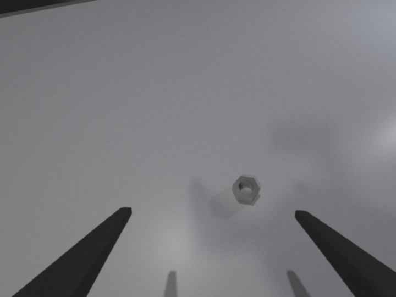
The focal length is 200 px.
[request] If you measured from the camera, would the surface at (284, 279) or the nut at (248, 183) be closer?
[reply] The surface at (284, 279).
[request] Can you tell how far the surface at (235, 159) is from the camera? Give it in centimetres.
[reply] 25.7 cm or so.
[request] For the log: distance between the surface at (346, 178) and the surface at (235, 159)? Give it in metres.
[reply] They're about 0.130 m apart.
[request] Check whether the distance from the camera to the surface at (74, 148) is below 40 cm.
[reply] yes
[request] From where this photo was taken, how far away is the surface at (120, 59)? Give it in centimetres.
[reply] The surface at (120, 59) sits about 43.7 cm away.
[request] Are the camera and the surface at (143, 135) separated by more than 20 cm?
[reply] yes
